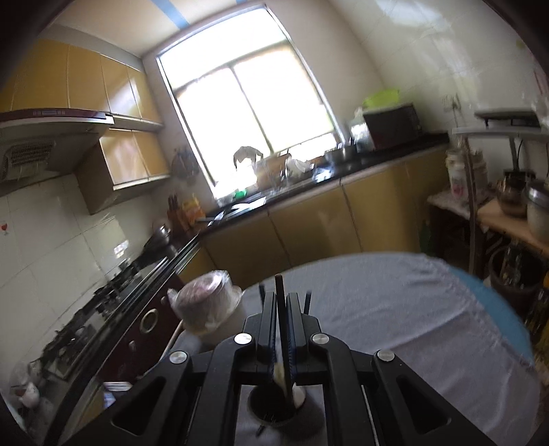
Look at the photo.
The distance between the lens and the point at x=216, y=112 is 146.3 cm.
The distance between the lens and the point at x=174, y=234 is 155.6 cm.
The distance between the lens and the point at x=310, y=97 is 140.6 cm.
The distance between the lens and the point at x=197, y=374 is 6.2 cm.
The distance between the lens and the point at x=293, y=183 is 128.4 cm.
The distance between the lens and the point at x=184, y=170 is 154.9 cm.
